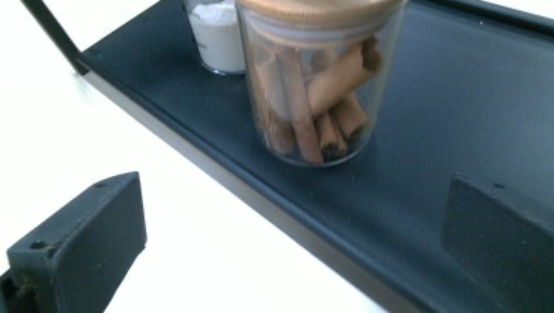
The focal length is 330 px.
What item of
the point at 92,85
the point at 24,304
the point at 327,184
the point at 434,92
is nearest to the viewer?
the point at 24,304

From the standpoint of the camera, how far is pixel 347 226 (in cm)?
14.8

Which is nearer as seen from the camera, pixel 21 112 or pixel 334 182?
pixel 334 182

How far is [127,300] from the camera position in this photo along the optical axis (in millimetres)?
147

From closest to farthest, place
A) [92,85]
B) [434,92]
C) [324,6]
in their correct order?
[324,6]
[434,92]
[92,85]

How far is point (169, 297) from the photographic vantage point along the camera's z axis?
14.7 centimetres

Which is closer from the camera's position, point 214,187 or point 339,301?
point 339,301

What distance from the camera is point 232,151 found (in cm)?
17.5

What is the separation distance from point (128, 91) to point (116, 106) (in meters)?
0.026

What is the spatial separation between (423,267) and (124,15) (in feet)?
0.969

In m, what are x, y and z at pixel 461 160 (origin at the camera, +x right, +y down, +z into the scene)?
(0.090, 0.002, 0.163)

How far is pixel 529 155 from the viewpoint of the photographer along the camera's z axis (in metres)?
0.162

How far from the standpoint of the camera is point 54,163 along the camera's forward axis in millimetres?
197

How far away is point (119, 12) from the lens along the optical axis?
0.936 ft

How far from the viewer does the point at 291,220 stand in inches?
5.85

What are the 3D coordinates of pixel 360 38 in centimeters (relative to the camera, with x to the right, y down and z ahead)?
(2.7, -3.9, 10.9)

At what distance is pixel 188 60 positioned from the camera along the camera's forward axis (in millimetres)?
221

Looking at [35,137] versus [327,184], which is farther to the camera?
[35,137]

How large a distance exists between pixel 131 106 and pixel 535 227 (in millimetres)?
211

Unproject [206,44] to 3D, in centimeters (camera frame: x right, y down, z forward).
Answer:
(-4.2, -6.6, 19.3)

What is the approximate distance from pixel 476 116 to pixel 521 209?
0.403ft

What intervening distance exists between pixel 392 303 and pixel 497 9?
8.07 inches

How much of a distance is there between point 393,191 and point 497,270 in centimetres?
7.9
